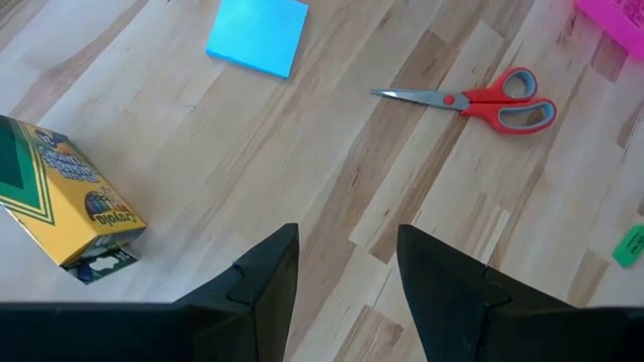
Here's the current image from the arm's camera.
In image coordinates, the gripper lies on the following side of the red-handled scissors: left.
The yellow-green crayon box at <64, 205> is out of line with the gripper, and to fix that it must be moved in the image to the right.
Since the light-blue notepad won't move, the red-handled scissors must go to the left in the image to meet it.
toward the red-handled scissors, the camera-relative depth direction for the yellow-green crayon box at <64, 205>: farther
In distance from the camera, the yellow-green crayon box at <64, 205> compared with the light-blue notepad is closer.
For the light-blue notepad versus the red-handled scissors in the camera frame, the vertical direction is up.
